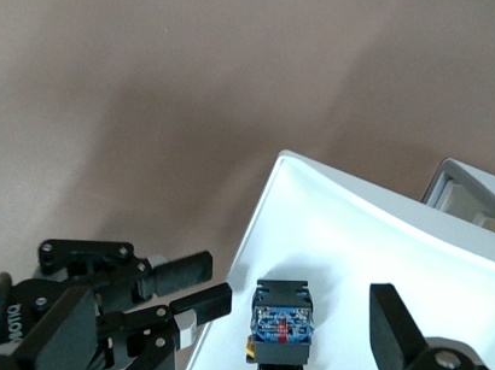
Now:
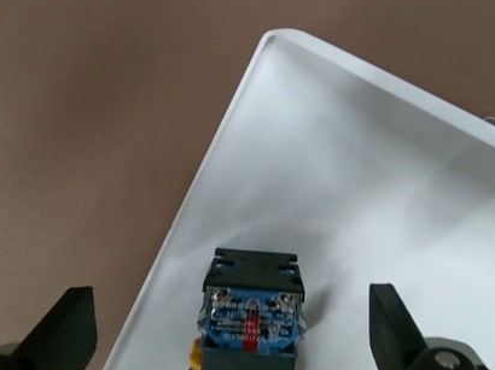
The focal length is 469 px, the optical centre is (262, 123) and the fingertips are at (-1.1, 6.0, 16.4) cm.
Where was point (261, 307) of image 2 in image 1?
[287, 317]
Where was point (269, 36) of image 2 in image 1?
[282, 159]
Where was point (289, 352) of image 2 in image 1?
[305, 342]
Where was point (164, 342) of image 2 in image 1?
[228, 339]
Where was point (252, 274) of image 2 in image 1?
[281, 297]
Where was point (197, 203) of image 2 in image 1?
[244, 255]
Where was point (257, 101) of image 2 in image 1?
[278, 193]
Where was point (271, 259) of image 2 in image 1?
[291, 286]
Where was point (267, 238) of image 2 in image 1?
[288, 270]
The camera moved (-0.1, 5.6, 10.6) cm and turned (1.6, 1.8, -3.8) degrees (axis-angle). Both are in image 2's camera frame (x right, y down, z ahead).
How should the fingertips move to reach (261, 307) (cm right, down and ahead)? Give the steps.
Same point in image 1: (287, 317)
Lens distortion: small
With the camera's turn undone = (287, 317) rotated by (-1.6, -1.8, 3.8) degrees = (259, 333)
Disparity in y = 333 - 307 = 26 px
Pixels from centre = 333 - 123 = 210 px
Depth = (focal length * move down - pixels from centre * move ahead) / disparity = (469 * 5.6 - 210 * 10.6) / 26 = (2626.4 - 2226) / 26 = 400.4 / 26 = 15.4 cm
Right of the camera = (x - centre x) * depth / focal length = (261 - 262) * 15.4 / 469 = 0.0 cm
Down from the camera = (y - centre y) * depth / focal length = (307 - 123) * 15.4 / 469 = 6.0 cm
From the fingertips = (right, down, depth) - fingertips = (0.0, 6.0, 15.4) - (-1.1, 6.0, 16.4) = (1.1, 0.0, -1.0) cm
Between the fingers? yes
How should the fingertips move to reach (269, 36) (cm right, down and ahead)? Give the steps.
Same point in image 1: (282, 159)
Lens distortion: small
With the camera's turn undone = (282, 159) rotated by (-1.6, -1.8, 3.8) degrees = (264, 173)
Disparity in y = 173 - 36 = 137 px
Pixels from centre = 173 - 123 = 50 px
Depth = (focal length * move down - pixels from centre * move ahead) / disparity = (469 * 5.6 - 50 * 10.6) / 137 = (2626.4 - 530) / 137 = 2096.4 / 137 = 15.3 cm
Right of the camera = (x - centre x) * depth / focal length = (269 - 262) * 15.3 / 469 = 0.2 cm
Down from the camera = (y - centre y) * depth / focal length = (36 - 123) * 15.3 / 469 = -2.8 cm
From the fingertips = (right, down, depth) - fingertips = (0.2, -2.8, 15.3) - (-1.1, 6.0, 16.4) = (1.3, -8.8, -1.1) cm
Between the fingers? no
